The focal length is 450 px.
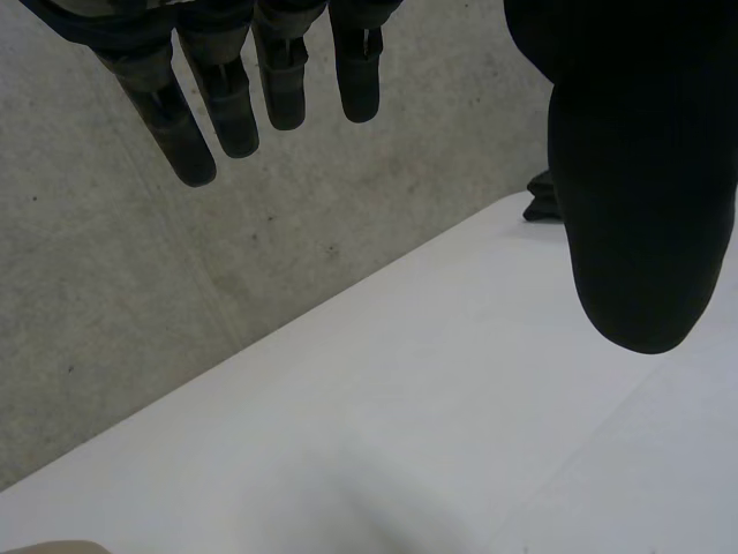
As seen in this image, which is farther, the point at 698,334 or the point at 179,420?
the point at 179,420

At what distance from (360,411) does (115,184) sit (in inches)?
18.52

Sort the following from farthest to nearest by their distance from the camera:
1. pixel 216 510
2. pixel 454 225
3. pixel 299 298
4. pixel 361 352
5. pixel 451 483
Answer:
pixel 454 225, pixel 299 298, pixel 361 352, pixel 216 510, pixel 451 483

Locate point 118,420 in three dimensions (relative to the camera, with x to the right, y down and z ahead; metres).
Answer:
(-0.361, 0.200, 0.643)

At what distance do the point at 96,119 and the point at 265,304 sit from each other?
35.1 centimetres

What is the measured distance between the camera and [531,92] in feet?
3.29

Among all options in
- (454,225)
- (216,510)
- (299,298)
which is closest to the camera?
(216,510)

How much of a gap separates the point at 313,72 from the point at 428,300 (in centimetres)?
43.4

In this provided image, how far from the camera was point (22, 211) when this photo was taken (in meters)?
0.57

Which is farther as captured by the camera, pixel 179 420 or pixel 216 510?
pixel 179 420

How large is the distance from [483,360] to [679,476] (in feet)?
0.63

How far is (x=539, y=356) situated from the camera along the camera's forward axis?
39.5cm

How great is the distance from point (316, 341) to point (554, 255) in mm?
334

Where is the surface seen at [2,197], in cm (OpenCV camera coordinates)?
(-45.8, -10.4, 56.0)

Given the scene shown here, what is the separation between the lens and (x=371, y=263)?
83.5 cm

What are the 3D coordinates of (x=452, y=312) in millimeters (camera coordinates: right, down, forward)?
(99, 38, 543)

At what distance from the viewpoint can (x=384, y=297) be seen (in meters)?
0.69

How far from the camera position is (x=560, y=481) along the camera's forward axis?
268 millimetres

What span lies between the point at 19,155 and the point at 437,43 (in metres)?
0.71

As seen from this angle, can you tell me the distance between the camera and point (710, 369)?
1.002ft

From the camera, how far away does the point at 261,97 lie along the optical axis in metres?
0.70

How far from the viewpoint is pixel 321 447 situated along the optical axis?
0.39m

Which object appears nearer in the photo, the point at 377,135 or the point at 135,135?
the point at 135,135
